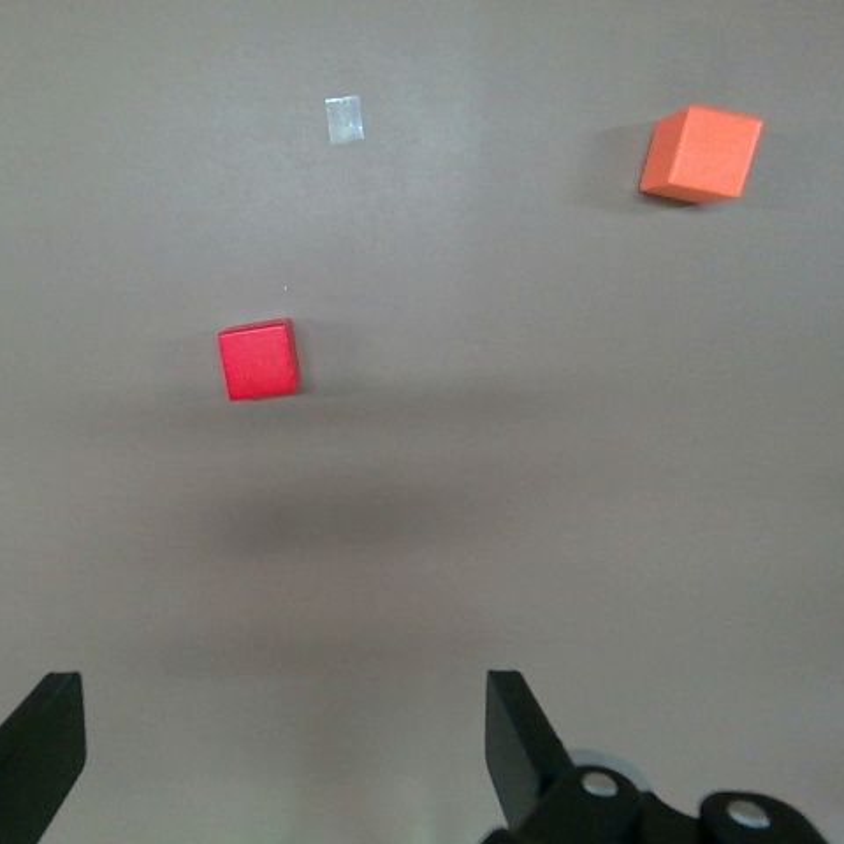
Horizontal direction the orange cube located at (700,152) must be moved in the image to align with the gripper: left.
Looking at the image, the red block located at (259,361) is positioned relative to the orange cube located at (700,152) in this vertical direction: down.
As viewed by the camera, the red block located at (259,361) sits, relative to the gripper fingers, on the left.
